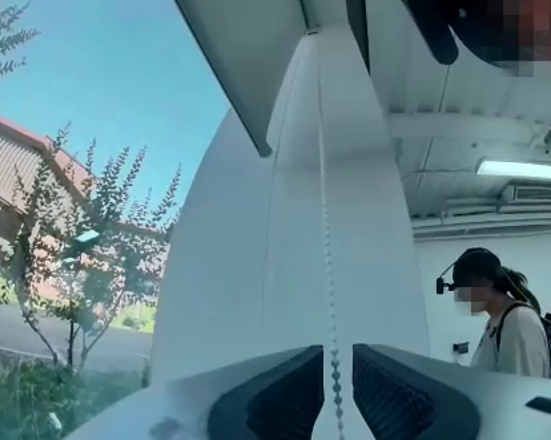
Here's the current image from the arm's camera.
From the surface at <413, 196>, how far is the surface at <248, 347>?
About 2.437 meters.

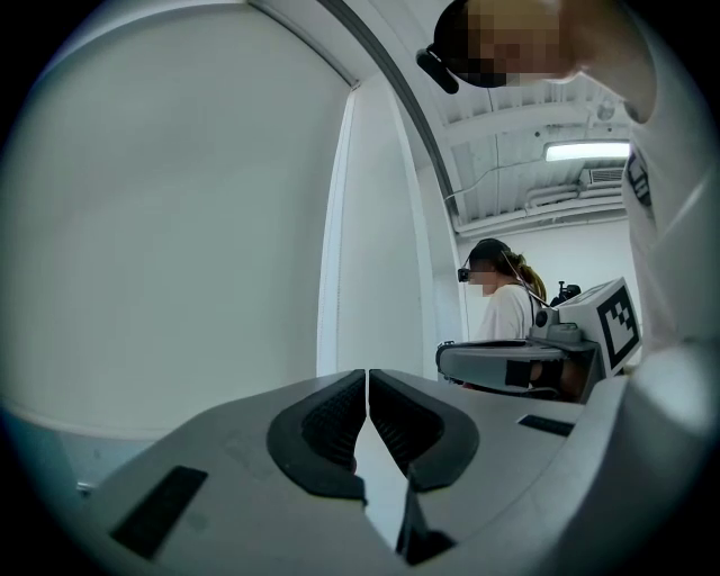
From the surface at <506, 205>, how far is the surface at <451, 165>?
About 1.320 meters.

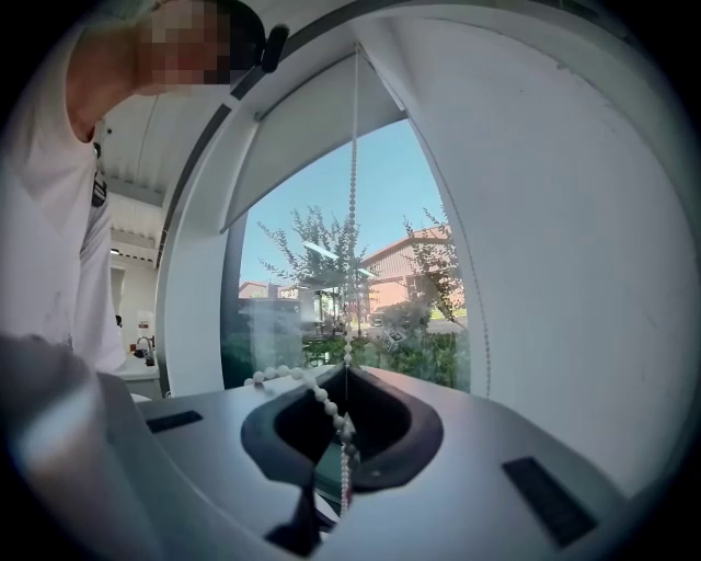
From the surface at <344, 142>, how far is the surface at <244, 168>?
About 0.594 meters.

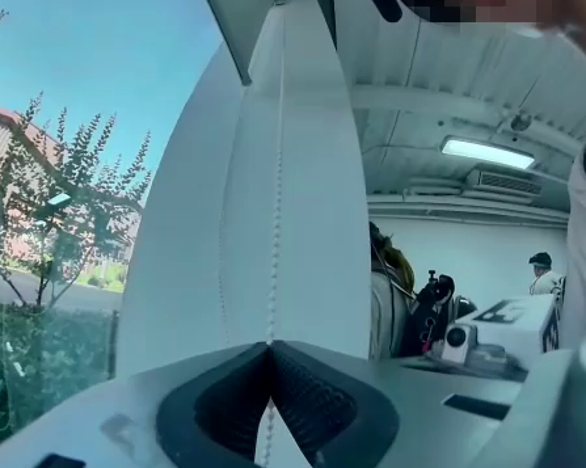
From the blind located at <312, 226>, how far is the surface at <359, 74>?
About 1.613 meters.

